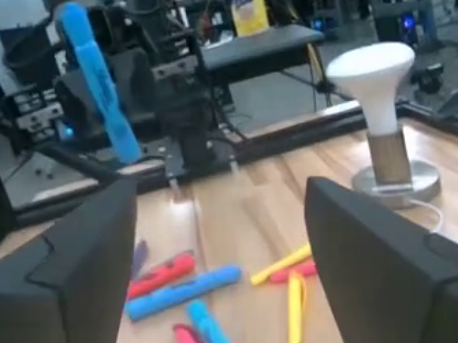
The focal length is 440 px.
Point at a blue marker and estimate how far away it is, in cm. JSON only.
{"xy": [74, 15], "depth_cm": 30.8}
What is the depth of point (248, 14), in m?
1.424
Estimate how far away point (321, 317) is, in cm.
37.0
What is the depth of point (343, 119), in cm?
78.7
